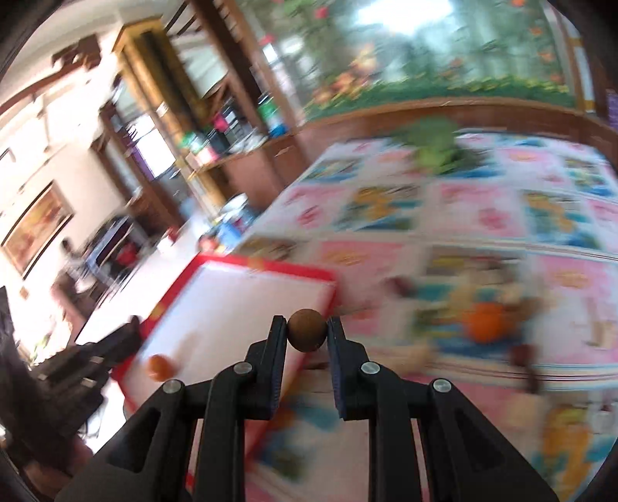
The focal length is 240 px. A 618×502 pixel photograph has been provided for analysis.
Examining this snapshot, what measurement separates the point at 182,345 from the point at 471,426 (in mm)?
321

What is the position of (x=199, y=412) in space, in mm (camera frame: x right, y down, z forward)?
(-36, 51, 62)

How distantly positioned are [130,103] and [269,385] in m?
5.541

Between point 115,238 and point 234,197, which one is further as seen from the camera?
point 115,238

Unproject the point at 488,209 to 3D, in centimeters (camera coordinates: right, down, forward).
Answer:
(24.4, -6.9, 24.4)

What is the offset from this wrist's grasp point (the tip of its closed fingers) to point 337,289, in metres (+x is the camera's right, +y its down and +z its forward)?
(0.034, -0.005, 0.131)

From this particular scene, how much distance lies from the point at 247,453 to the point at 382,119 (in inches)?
52.19

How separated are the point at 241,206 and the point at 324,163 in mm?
1386

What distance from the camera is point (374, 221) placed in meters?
0.322

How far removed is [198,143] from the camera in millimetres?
1587

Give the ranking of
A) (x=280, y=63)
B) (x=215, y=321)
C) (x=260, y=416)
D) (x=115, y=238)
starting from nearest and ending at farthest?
(x=260, y=416), (x=215, y=321), (x=280, y=63), (x=115, y=238)

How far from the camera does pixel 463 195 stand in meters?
0.284

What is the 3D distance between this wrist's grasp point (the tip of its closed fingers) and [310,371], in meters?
0.098

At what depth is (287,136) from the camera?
1.324m

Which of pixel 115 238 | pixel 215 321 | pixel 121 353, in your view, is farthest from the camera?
pixel 115 238

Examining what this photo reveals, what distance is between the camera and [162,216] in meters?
3.170

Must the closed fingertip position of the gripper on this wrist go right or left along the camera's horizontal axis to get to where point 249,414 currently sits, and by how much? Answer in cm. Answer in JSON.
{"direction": "left", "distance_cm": 1.9}

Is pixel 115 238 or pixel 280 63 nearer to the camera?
pixel 280 63

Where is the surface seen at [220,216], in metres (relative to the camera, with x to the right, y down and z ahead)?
(-0.734, -0.385, 1.930)

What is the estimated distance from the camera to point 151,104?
4.756 feet

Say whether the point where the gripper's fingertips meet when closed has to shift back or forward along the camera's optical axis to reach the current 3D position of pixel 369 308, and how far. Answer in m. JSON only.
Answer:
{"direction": "forward", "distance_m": 0.099}

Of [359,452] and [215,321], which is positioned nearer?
[359,452]

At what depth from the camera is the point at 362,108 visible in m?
1.057

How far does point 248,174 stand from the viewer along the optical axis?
1545mm

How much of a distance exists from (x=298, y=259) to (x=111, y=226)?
13.054 ft

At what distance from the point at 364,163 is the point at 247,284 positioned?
0.359 metres

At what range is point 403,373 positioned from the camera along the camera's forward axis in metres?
0.166
